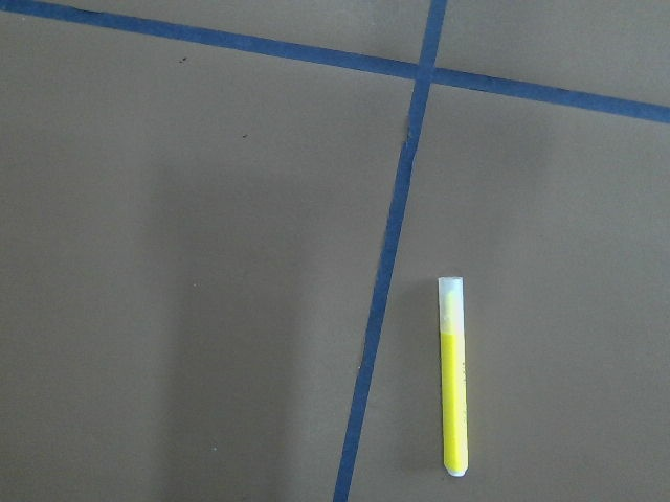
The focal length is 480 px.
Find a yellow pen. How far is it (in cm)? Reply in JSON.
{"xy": [450, 287], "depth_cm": 31.9}
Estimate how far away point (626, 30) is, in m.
0.307
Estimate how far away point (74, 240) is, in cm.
33.6
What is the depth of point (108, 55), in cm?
32.6
